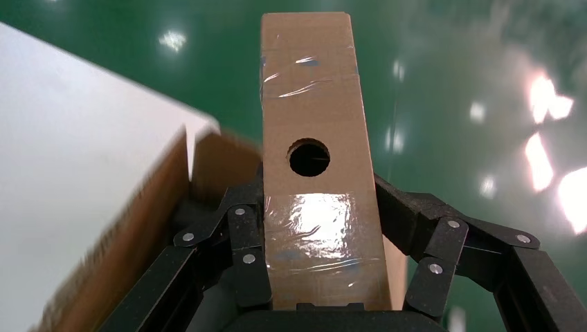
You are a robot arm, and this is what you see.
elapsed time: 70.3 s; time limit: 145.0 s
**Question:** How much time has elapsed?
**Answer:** The elapsed time is 70.3 s.

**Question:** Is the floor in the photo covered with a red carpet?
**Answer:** No, the floor is smooth, shiny and green.

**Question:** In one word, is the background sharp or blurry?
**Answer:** Blurry

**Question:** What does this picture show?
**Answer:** A black two-fingered gripper holds a taped brown cardboard box with a round hole in it, above a shiny green floor and beside a white surface.

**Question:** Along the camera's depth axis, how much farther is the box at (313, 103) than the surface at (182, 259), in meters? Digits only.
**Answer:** 0.046

